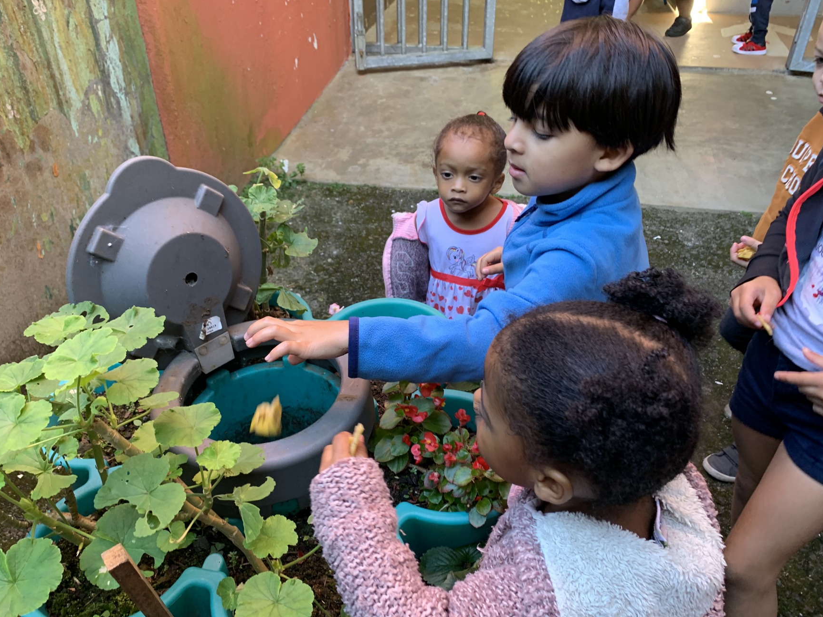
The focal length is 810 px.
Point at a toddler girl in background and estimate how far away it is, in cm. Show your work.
Position in the image: (453, 222)
Edge pixels: (427, 303), (488, 116)
Size in the image = √((488 - 427)² + (303 - 116)²) = 197 px
Real size ≈ 34.3 cm
Distance = focal length × real size / size in the image = 810 × 34.3 / 197 = 141.0 cm
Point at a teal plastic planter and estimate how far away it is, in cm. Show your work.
Position in the image: (386, 309)
Edge pixels: (329, 318), (445, 315)
Size in the image = √((445 - 329)² + (318 - 315)²) = 116 px
Real size ≈ 18.1 cm
Distance = focal length × real size / size in the image = 810 × 18.1 / 116 = 126.4 cm
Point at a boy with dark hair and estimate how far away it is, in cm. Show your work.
Position in the image: (564, 216)
Edge pixels: (381, 378), (667, 48)
Size in the image = √((667 - 381)² + (378 - 48)²) = 437 px
Real size ≈ 50.0 cm
Distance = focal length × real size / size in the image = 810 × 50.0 / 437 = 92.7 cm
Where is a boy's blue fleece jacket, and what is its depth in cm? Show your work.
Position in the image: (530, 283)
Edge pixels: (357, 377), (640, 206)
Size in the image = √((640 - 357)² + (377 - 206)²) = 331 px
Real size ≈ 38.0 cm
Distance = focal length × real size / size in the image = 810 × 38.0 / 331 = 93.0 cm
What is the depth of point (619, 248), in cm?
95.3
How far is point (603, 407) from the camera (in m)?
0.682
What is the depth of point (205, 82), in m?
1.888
